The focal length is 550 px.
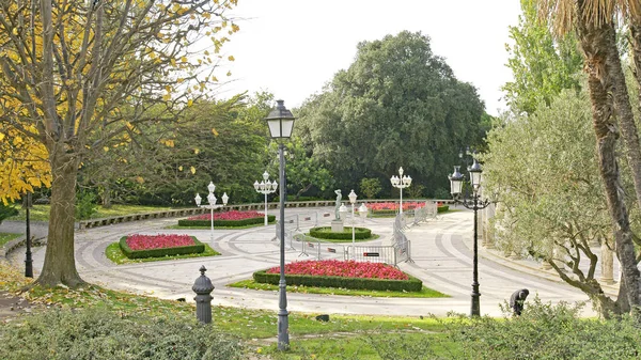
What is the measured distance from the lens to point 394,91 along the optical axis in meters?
49.1

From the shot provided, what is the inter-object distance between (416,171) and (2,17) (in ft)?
149

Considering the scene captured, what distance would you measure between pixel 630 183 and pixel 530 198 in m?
2.30

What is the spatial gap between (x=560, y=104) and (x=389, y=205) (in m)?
30.7

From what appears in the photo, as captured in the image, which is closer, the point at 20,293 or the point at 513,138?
the point at 20,293

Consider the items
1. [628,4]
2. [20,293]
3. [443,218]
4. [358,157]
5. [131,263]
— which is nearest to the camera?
[628,4]

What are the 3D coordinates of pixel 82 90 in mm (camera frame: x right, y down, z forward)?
(-4662, -1760, 10836)

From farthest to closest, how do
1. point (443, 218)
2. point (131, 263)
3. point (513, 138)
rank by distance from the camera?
point (443, 218) > point (131, 263) > point (513, 138)

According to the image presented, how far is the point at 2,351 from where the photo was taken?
18.0 ft

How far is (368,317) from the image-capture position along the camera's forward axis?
1334cm

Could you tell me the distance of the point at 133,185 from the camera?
41000 millimetres

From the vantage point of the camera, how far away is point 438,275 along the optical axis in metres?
20.6

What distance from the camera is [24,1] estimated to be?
11406 mm

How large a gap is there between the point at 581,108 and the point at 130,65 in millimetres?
10774

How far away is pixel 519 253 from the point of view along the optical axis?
41.9 ft

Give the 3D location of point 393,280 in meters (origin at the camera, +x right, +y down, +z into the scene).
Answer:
(2.37, 3.25, 17.86)

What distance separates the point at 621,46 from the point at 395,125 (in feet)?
76.9

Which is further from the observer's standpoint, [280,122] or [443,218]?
[443,218]

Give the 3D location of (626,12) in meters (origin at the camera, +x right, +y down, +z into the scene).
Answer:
(4.69, -2.57, 8.46)

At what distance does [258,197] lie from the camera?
166 feet

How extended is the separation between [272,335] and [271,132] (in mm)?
3582

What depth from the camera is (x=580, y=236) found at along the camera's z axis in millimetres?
12141

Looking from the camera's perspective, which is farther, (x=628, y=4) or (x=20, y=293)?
(x=20, y=293)
